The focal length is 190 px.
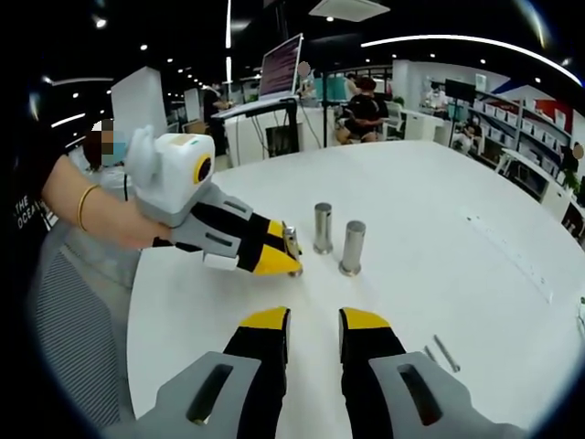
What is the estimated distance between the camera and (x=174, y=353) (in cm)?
13.2

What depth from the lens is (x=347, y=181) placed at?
402mm

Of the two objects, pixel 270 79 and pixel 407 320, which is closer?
pixel 407 320

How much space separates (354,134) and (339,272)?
2.21 m

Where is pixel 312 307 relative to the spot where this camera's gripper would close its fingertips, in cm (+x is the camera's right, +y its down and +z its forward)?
(0.4, 2.4, 5.8)

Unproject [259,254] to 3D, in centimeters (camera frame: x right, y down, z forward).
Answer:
(-4.1, 2.9, 17.2)

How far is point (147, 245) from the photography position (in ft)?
0.51

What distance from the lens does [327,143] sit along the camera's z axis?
2016 mm

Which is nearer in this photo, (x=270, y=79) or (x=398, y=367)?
(x=398, y=367)

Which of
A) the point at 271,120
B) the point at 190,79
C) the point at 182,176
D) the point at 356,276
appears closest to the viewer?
the point at 182,176

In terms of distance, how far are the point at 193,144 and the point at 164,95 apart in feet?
17.14

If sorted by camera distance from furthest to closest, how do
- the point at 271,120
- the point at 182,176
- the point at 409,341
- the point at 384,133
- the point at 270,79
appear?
the point at 384,133
the point at 271,120
the point at 270,79
the point at 409,341
the point at 182,176

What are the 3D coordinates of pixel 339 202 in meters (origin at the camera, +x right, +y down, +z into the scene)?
(0.062, -0.037, 0.336)

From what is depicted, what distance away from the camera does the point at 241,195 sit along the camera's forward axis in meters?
0.38

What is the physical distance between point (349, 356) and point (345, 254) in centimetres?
13.9

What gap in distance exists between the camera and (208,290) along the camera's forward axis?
20.1 cm

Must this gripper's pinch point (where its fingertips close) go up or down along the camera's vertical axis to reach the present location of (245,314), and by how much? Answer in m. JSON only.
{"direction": "down", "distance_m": 0.032}

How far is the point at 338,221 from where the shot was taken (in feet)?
0.96

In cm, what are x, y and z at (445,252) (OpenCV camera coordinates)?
(20.2, 4.2, 22.2)

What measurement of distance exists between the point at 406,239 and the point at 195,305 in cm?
29.0

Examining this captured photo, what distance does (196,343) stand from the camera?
0.15 meters

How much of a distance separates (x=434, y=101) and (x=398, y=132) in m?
1.68

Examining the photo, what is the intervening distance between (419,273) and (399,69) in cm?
619.3

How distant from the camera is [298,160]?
522 mm

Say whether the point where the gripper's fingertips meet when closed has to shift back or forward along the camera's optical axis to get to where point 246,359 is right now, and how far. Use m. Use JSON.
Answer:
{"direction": "back", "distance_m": 0.065}

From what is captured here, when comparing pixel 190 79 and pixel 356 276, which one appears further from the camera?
pixel 190 79

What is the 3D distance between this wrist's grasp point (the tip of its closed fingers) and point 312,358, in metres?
0.06
